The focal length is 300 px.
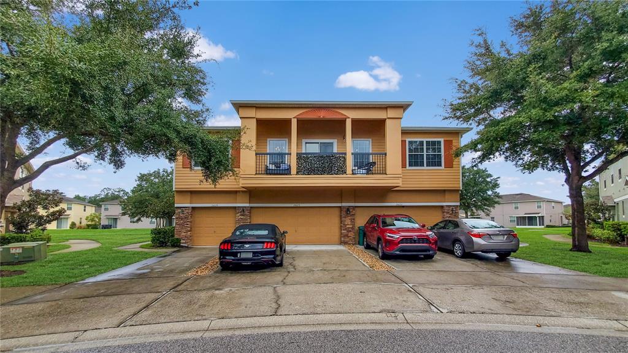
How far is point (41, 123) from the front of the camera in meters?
6.61

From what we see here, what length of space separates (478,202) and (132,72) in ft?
85.6

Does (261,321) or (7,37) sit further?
(7,37)

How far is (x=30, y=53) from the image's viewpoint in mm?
5543

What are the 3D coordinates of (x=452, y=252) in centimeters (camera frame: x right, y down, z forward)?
(527, 288, 1152)

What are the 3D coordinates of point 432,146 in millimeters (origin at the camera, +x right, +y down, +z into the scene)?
(6093, -1543, 15594)

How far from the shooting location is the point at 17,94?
5195 millimetres

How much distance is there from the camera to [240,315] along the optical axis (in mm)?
5148

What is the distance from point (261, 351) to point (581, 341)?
14.3 ft

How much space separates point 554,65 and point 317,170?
32.8ft

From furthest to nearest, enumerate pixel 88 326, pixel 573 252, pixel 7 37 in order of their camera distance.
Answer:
pixel 573 252
pixel 7 37
pixel 88 326

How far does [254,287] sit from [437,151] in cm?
1222

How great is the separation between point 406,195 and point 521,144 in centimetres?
542

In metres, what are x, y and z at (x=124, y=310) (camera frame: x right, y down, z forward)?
(-3.43, 2.43, 5.50)

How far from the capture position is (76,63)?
5438 millimetres

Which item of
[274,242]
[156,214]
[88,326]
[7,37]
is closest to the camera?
[88,326]

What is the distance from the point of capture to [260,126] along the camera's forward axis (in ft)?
50.2

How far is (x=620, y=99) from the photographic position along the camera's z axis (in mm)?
9070

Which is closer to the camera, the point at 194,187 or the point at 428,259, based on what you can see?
the point at 428,259

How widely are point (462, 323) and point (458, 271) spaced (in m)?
4.11

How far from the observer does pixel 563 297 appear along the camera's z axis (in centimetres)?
611

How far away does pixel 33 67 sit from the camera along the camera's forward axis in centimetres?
525
